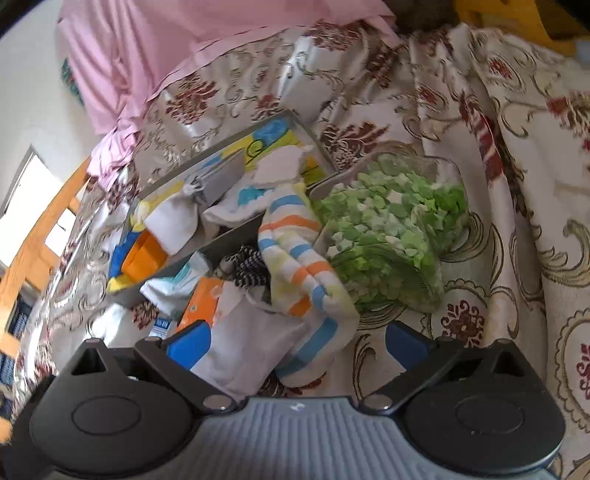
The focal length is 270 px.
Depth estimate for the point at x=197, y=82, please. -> 0.549m.
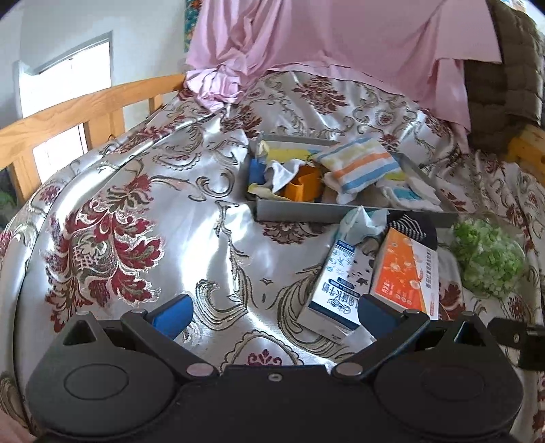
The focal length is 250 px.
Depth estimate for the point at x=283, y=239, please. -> 0.341m.
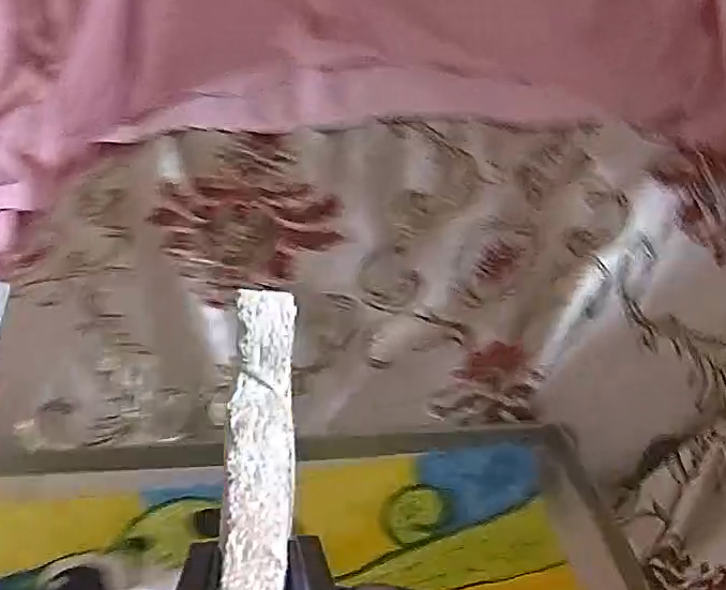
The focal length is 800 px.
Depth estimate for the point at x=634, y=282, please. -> 0.487m.
